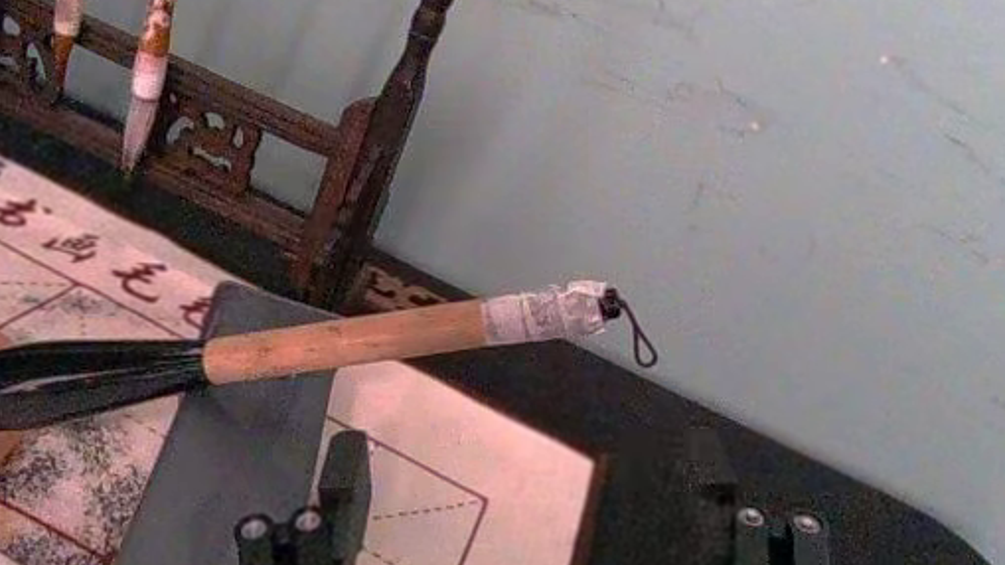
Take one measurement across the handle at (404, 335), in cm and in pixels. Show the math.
Physical size ≈ 11.1 cm
Edges: (203, 367), (601, 305)
Size in the image = sqrt((601 - 203)^2 + (367 - 305)^2) = 403 px
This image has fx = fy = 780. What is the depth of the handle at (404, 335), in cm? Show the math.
Distance = focal length * physical size / size in the image = 780 * 11.1 / 403 = 21.5 cm
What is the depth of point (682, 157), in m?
0.396
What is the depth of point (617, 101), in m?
0.396
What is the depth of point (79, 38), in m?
0.320
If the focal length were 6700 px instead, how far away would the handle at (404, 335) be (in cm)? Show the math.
Distance = focal length * physical size / size in the image = 6700 * 11.1 / 403 = 184.5 cm
